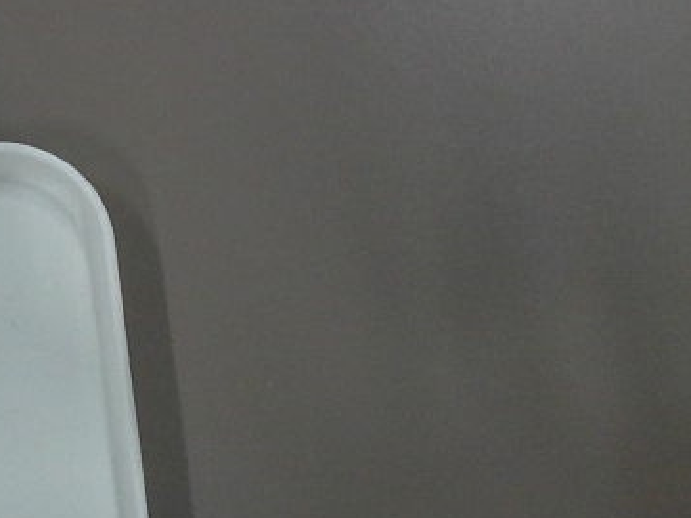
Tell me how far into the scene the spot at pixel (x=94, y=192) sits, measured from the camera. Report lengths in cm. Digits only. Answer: 26.4
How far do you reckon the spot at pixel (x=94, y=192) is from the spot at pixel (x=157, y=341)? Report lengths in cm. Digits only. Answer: 5.0
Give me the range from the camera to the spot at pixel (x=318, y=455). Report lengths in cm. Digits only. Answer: 27.9
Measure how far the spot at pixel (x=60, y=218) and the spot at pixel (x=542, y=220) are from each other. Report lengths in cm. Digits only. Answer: 15.8
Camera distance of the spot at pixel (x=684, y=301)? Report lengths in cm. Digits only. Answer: 31.0
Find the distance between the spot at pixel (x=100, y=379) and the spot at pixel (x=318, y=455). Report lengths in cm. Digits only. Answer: 7.1
